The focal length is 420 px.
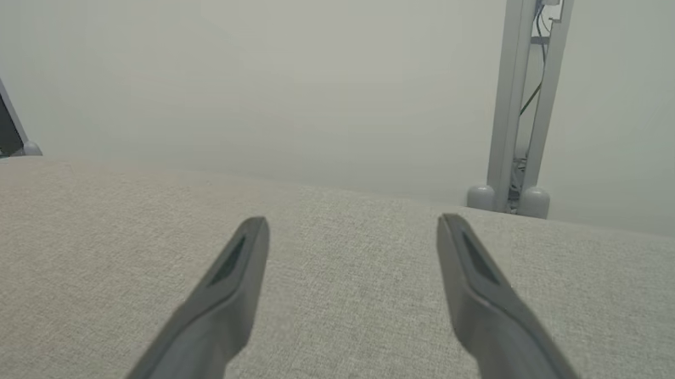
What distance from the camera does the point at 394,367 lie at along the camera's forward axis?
20.0 centimetres

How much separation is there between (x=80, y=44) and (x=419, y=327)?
0.805 m

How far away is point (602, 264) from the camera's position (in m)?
0.265

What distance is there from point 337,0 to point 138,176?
345mm

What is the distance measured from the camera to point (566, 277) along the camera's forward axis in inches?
10.02

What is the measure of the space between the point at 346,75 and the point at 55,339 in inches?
19.14

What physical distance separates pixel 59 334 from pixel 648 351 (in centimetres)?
31.7

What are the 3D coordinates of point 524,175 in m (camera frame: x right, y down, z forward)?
(0.273, -0.020, 0.601)

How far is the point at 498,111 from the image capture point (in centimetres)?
56.5

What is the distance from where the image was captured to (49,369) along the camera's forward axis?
21.6cm

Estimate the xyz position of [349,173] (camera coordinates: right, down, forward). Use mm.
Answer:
(19, -27, 687)

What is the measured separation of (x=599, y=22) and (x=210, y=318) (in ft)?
1.857

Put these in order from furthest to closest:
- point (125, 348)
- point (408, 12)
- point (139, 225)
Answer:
point (408, 12) → point (139, 225) → point (125, 348)

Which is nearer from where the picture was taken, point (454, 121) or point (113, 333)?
point (113, 333)

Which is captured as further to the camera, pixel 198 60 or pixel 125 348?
pixel 198 60

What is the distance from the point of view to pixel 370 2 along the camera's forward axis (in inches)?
21.78

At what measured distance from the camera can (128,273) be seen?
283mm

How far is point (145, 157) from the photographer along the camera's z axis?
2.700ft

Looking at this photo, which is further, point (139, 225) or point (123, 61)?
point (123, 61)

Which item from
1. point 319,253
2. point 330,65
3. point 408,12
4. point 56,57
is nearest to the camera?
point 319,253

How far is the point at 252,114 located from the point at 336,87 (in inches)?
6.32

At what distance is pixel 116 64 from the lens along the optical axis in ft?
2.438

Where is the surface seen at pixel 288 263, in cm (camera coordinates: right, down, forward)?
(-3.4, 5.0, 28.0)
